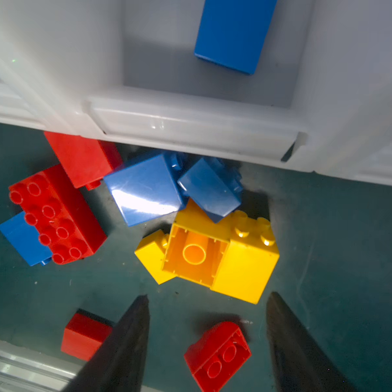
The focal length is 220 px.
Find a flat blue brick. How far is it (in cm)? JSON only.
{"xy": [23, 241], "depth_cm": 16.7}
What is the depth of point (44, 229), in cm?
15.6
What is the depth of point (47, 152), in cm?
15.7
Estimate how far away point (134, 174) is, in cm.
12.2
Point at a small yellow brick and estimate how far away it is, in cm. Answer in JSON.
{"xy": [153, 254], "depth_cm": 15.9}
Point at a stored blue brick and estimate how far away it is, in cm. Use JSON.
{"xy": [234, 33], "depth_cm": 10.4}
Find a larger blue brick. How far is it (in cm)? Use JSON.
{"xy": [146, 193], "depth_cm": 12.5}
